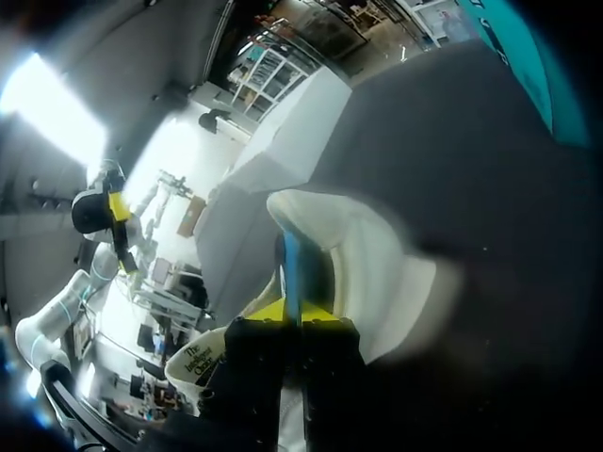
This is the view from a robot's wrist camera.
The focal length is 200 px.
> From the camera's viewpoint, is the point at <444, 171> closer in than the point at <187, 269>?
Yes
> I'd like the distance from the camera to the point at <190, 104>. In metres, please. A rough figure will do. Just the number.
3.7
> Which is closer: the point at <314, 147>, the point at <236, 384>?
point at <236, 384>
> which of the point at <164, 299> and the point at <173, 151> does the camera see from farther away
point at <173, 151>
